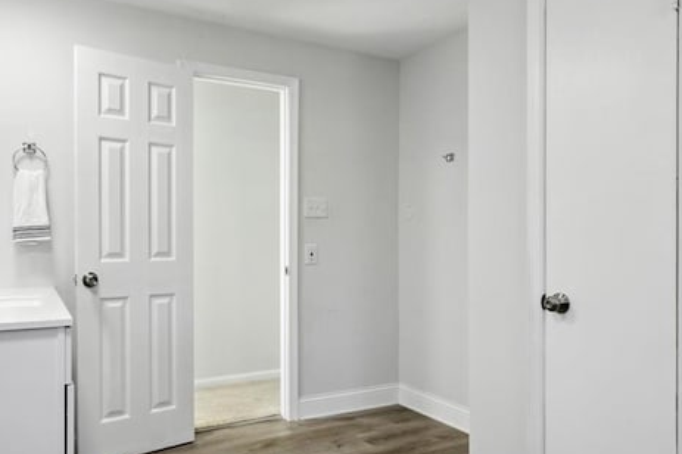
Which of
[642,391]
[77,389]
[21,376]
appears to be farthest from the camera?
[77,389]

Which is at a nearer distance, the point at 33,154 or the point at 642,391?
the point at 642,391

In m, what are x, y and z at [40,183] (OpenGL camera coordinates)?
(-1.44, 0.21, -2.49)

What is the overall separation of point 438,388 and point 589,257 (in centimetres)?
176

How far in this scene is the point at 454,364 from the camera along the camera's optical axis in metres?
3.23

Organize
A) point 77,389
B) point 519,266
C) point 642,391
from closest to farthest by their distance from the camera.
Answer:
point 642,391 < point 519,266 < point 77,389

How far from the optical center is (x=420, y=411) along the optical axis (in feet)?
11.3

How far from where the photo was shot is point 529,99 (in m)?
2.06

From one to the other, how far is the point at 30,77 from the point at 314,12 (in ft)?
4.89

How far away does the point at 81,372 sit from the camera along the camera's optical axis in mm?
2524

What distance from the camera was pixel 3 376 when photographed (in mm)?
1395

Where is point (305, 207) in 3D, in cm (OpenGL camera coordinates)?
(-22, 12, -335)

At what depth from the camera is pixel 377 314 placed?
3627 millimetres

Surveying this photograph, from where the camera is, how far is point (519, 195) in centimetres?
213

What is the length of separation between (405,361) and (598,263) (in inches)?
79.5

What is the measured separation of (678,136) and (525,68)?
66 cm

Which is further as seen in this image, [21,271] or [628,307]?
[21,271]

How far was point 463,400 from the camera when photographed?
3160 millimetres

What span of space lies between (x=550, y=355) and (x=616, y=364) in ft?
0.81

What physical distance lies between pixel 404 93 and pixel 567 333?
2.23 m

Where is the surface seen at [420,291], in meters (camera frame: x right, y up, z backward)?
(0.51, -0.42, -3.53)

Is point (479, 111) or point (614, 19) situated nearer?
point (614, 19)

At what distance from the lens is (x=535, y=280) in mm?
2022
